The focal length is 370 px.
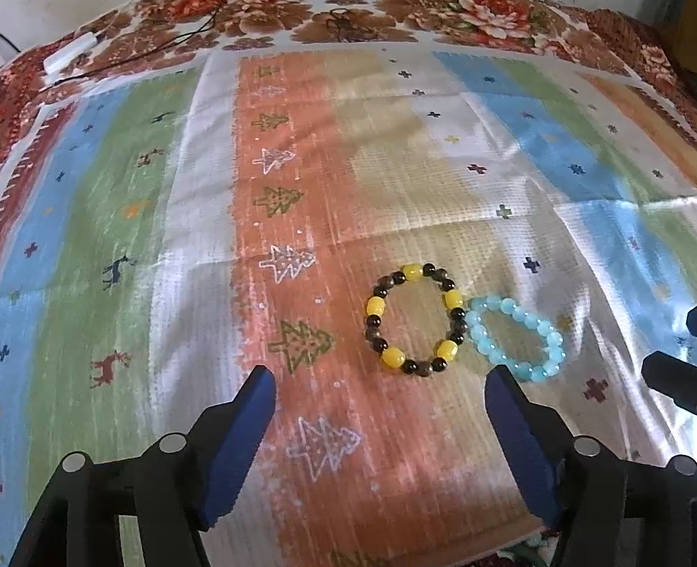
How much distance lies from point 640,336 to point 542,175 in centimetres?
19.6

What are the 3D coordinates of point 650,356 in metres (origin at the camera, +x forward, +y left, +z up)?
(0.120, -0.132, -0.033)

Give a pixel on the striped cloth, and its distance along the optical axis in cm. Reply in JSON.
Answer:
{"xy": [193, 244], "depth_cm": 28.2}

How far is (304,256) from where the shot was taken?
0.916ft

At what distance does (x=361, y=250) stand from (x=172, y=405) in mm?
176

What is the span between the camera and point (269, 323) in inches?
9.67

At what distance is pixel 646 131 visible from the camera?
1.518ft

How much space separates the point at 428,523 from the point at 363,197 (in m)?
0.255

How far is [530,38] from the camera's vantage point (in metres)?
0.626

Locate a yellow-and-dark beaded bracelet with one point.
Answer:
[415,320]

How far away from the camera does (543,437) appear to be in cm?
7.5

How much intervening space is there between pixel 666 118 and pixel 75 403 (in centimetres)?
105.5

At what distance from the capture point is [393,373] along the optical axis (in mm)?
229

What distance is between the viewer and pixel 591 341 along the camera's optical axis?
235 mm

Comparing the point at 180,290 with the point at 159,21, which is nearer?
the point at 180,290

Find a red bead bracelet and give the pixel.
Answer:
(484, 566)

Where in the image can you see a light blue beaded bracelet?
(515, 338)

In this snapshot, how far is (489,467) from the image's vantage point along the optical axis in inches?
7.49

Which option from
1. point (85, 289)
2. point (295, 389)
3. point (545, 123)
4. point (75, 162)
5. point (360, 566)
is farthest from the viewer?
point (545, 123)

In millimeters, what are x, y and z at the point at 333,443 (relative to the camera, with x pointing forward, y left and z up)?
(200, 10, -92)

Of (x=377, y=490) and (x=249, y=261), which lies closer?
(x=377, y=490)
